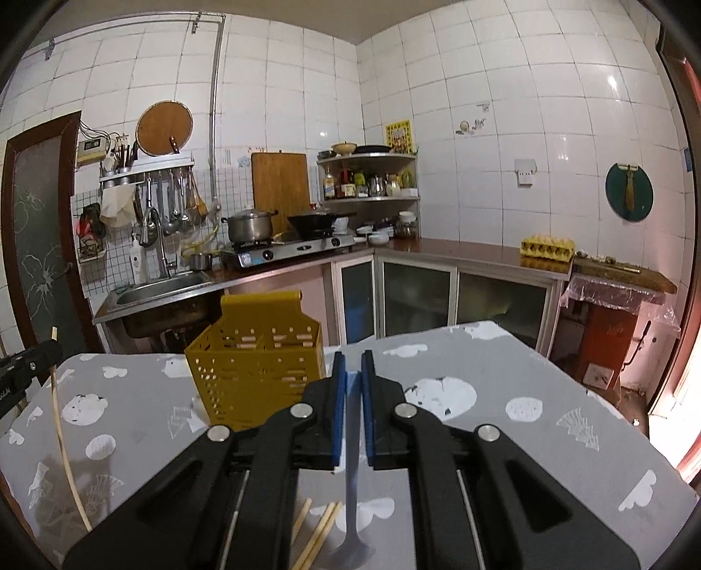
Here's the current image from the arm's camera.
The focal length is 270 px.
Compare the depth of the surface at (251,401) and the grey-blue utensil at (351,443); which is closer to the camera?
It looks like the grey-blue utensil at (351,443) is nearer.
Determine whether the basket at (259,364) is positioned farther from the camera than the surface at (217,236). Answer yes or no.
No.
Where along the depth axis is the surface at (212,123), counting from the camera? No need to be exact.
1285 mm, roughly.
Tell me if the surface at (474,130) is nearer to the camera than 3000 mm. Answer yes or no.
Yes.
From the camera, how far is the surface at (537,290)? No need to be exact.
About 960 mm.
